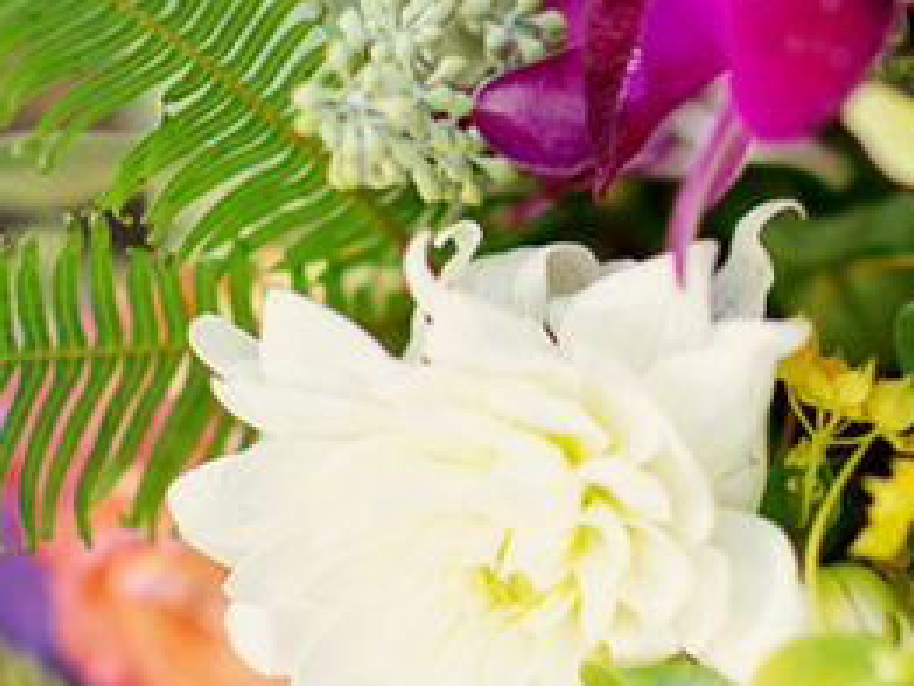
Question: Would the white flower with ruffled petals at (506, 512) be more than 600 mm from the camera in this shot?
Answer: No

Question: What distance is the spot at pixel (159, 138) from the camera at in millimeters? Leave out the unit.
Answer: 392

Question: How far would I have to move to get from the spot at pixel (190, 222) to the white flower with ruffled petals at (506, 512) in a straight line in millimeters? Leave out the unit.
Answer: 67

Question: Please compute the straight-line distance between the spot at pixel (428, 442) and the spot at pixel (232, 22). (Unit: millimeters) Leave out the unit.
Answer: 68

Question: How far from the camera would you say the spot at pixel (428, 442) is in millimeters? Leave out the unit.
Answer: 356

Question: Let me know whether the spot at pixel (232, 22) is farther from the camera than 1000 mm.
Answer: No

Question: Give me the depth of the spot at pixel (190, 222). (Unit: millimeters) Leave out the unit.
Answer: 397

